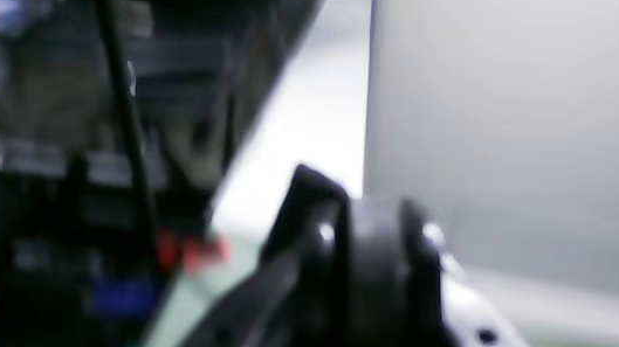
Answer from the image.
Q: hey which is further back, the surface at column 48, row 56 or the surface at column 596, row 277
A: The surface at column 48, row 56
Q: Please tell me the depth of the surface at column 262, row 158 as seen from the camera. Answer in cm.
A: 95.0 centimetres
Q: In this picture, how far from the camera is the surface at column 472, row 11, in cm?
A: 56.6 centimetres
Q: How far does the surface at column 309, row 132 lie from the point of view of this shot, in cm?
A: 99.5 centimetres
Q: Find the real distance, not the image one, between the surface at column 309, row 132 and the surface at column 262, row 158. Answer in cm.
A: 9.1 centimetres
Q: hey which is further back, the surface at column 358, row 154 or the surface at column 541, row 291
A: The surface at column 358, row 154
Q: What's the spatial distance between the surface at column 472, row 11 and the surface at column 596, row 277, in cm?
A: 32.8 centimetres
